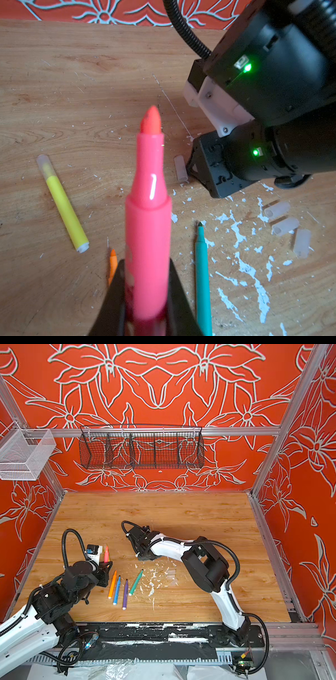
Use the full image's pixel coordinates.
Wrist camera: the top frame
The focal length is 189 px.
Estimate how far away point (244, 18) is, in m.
0.11
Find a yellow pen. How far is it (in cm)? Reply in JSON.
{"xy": [66, 209], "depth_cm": 23.2}
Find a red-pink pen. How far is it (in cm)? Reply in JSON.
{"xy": [149, 203], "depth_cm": 5.3}
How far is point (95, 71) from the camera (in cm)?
38.8
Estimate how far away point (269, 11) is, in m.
0.09
